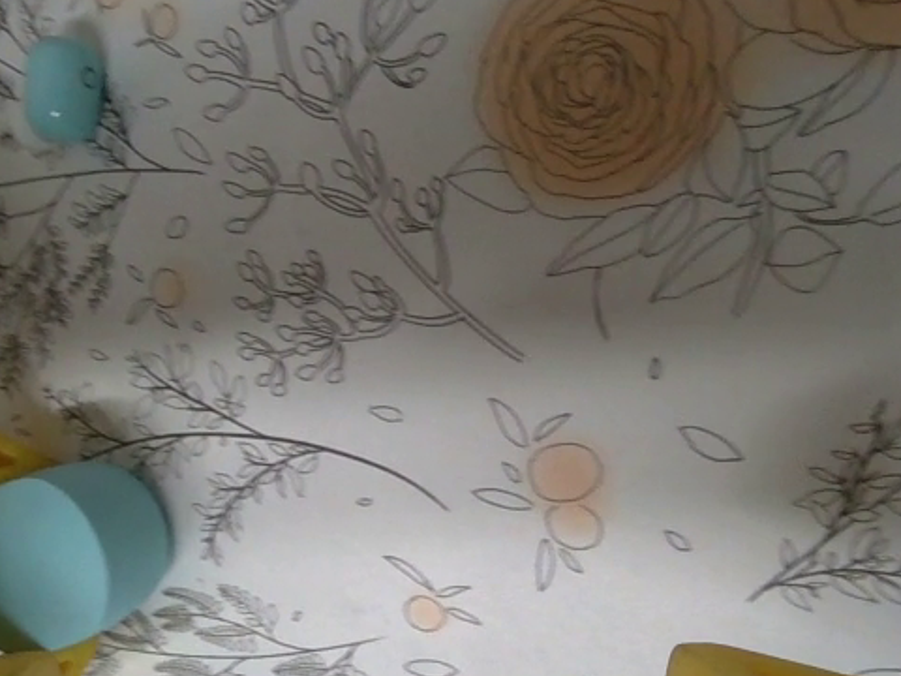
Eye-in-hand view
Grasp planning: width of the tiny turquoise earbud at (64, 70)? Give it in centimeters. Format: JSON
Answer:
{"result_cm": 1.6}
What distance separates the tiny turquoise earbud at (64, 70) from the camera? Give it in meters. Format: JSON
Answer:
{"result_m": 0.151}
